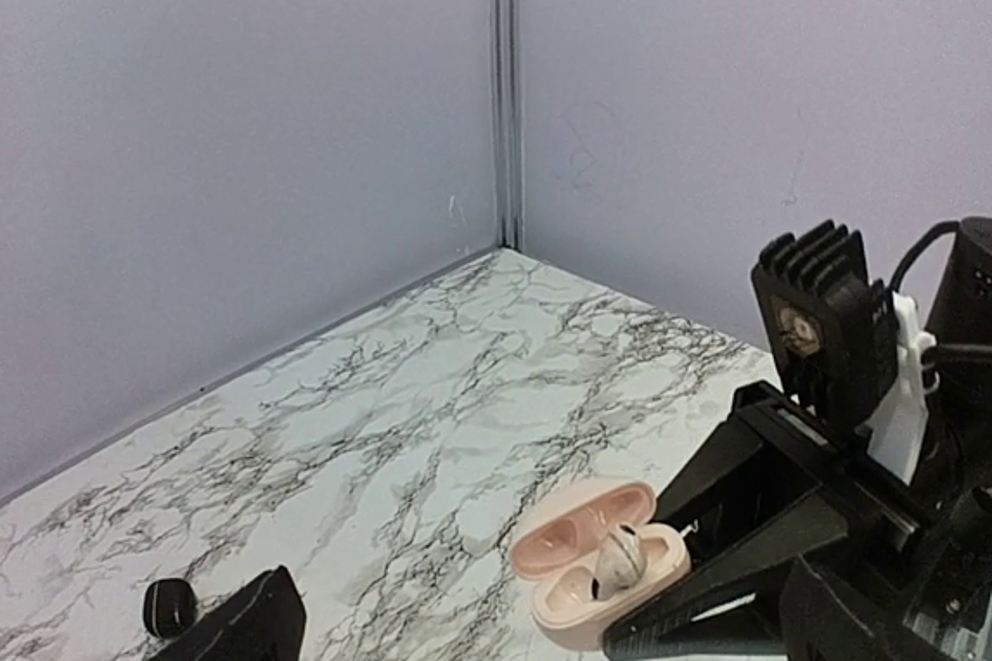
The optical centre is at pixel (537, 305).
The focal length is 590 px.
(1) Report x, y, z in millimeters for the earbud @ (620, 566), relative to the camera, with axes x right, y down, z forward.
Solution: (23, 72, 150)
